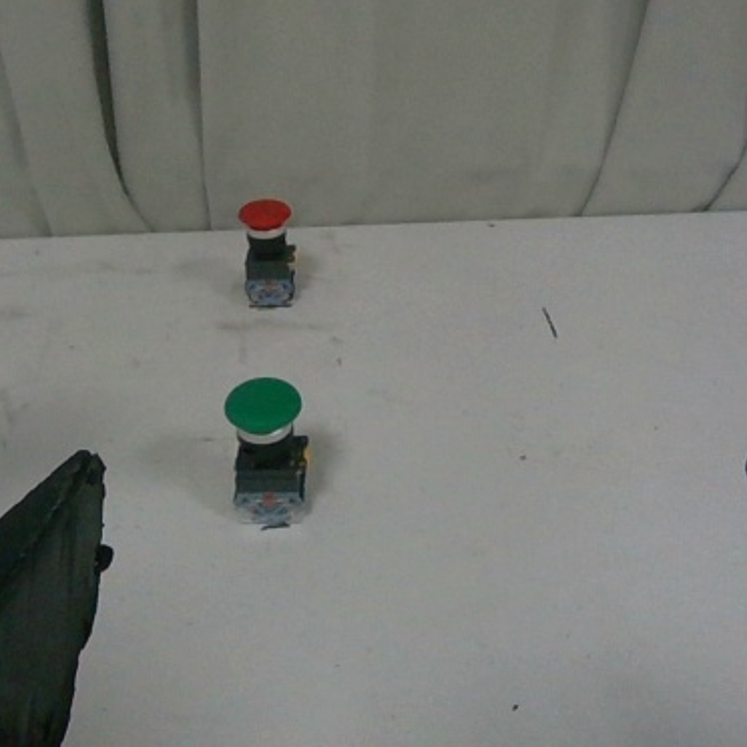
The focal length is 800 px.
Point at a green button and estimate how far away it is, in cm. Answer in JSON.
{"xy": [264, 406], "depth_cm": 39.3}
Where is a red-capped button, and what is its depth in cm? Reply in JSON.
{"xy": [268, 213], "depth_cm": 57.6}
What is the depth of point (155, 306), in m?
0.609
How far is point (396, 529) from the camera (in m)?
0.421
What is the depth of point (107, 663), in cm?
35.9
